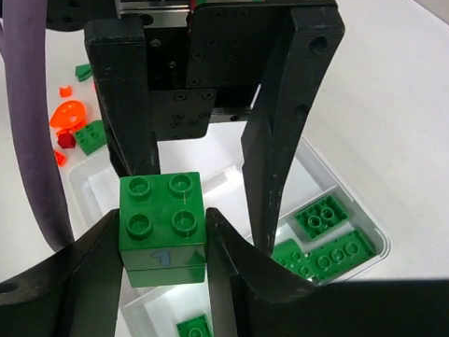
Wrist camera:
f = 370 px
Prompt: Relative to the gripper, which way, right or left in the camera view, is the small green brick at pixel x=342, y=255's sideways misalignment?
Response: right

Prompt: Which of the small green brick at pixel x=342, y=255 or the green lego at pixel x=194, y=330 has the larger y coordinate if y increases upward in the image?
Response: the small green brick

Prompt: Which half, bottom or top, does the small green brick at pixel x=342, y=255 occupy after the frame is given a three-quarter turn clockwise?
Response: top

Prompt: If this picture were rotated 90 degrees counterclockwise, which of the green lego at pixel x=194, y=330 or the small green brick at pixel x=342, y=255 would be further left?
Response: the small green brick

